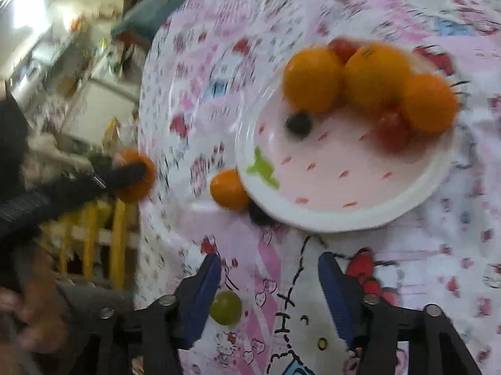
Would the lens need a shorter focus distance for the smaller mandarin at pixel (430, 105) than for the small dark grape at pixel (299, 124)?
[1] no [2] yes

[2] yes

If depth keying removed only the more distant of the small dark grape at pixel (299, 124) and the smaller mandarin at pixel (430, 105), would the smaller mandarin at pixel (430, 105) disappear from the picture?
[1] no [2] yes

[1] no

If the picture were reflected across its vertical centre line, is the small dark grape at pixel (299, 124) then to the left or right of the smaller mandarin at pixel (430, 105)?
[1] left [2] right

[2] right

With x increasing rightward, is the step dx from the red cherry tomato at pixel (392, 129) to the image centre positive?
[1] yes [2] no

[2] no

